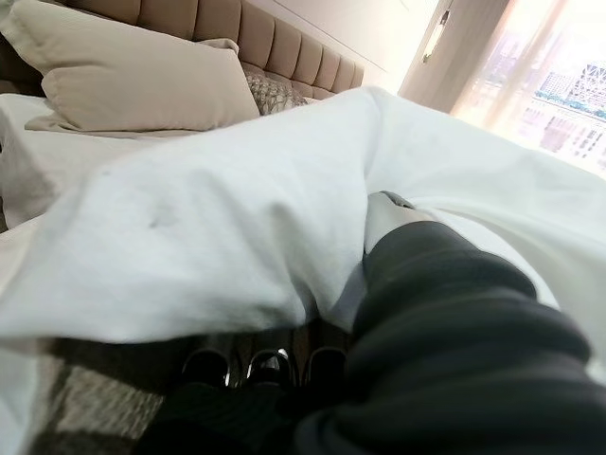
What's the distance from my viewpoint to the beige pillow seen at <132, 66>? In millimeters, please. About 683 mm
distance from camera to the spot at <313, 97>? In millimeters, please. About 1583 mm
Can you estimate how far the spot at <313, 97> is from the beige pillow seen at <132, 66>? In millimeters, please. About 1083 mm
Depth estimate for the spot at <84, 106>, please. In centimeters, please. About 61.4 cm
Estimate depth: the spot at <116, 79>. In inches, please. About 25.7 in
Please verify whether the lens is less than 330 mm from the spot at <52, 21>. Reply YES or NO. NO
